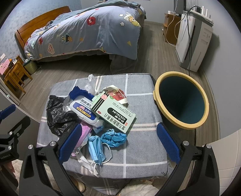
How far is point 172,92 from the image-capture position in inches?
17.35

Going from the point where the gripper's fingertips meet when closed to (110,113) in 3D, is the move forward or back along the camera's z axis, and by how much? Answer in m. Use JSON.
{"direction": "forward", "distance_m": 0.126}

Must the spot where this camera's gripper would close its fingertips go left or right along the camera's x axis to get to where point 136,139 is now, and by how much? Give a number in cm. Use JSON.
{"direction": "right", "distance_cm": 4.9}

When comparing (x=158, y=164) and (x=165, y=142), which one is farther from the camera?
(x=158, y=164)

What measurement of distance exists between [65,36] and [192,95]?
1054 mm

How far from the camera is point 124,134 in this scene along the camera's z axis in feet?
0.790

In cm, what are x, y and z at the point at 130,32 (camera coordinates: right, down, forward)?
(6.8, -41.3, 47.2)

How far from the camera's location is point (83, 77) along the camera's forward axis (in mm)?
772

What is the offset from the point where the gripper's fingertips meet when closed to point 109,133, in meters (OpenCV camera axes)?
(-0.029, 0.058, 0.110)

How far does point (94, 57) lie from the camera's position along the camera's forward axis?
37.30 inches

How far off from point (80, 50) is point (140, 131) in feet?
2.542

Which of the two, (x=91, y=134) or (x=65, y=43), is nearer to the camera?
(x=91, y=134)

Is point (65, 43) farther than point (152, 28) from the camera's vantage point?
No

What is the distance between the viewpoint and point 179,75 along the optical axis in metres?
0.358

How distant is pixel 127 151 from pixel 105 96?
172mm

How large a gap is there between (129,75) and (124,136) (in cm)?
26.3

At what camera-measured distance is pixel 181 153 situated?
0.181 ft

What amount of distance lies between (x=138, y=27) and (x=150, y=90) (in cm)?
42.5

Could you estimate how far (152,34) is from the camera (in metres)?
1.382

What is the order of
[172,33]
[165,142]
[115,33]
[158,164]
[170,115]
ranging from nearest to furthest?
[165,142] < [158,164] < [170,115] < [115,33] < [172,33]

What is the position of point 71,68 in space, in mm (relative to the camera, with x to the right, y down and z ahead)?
(-518, -323, 874)

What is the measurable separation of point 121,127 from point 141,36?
1.577 metres

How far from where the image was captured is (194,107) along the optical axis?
339 mm

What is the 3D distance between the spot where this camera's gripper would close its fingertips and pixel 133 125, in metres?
0.160

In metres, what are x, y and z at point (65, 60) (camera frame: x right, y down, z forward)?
(-0.710, -0.511, 1.011)

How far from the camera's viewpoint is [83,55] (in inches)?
39.60

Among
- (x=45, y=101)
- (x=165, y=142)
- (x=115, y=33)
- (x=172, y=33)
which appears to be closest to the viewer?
(x=165, y=142)
